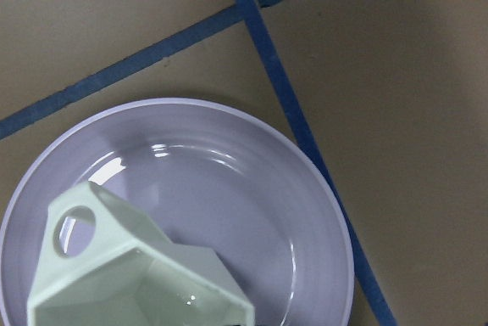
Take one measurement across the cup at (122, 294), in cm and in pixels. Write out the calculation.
Real size ≈ 8.1 cm
Endpoints: (29, 294), (244, 294)
Size in the image = 244 − 29 = 215 px
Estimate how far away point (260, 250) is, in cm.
23.5
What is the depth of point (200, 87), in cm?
22.9
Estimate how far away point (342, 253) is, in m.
0.216
